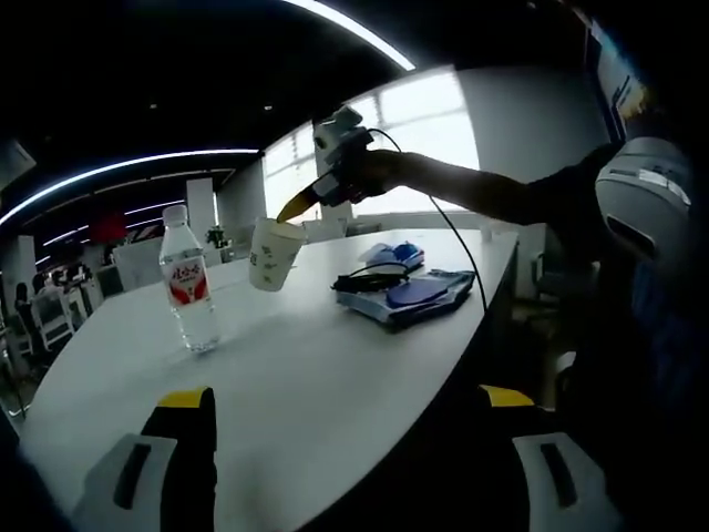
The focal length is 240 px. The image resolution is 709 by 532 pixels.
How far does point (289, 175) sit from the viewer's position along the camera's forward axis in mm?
3976

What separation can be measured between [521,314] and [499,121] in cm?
192.3

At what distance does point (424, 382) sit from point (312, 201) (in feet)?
0.854

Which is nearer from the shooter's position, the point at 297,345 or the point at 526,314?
the point at 297,345

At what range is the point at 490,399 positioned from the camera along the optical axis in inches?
2.91

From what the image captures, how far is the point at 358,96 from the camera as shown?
257.5cm

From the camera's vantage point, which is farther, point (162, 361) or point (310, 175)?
point (310, 175)

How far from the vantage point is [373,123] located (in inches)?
102.03

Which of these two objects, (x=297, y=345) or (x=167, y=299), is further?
(x=167, y=299)

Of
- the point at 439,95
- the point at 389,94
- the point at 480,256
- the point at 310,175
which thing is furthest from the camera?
the point at 310,175

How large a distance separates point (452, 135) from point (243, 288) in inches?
100.74

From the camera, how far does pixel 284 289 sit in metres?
0.486

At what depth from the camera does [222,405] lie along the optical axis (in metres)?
0.155

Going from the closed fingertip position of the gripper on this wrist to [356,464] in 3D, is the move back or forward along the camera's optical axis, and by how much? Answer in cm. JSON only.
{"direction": "back", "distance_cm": 1.9}

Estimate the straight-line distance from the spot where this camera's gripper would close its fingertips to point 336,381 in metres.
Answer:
0.072

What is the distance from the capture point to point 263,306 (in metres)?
0.393

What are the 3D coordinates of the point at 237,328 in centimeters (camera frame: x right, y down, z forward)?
(-16.4, 6.8, 30.7)

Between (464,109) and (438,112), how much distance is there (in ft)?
1.074

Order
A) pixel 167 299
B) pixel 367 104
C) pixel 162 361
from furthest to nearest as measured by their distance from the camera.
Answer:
1. pixel 367 104
2. pixel 167 299
3. pixel 162 361

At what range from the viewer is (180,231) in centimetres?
21.2

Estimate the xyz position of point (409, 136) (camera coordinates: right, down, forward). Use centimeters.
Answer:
(69.0, -171.5, 234.6)

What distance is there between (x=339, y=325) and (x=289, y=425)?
0.165 meters

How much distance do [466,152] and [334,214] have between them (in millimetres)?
2105

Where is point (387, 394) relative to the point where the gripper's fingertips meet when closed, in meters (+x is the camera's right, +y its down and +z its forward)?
(0.030, 0.037, 0.041)

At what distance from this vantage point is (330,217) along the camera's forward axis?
3.502m

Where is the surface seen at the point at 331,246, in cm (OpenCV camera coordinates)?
(-9.6, -16.9, 113.8)

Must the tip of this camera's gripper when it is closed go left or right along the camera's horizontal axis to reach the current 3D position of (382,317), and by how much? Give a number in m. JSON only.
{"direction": "right", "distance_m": 0.039}
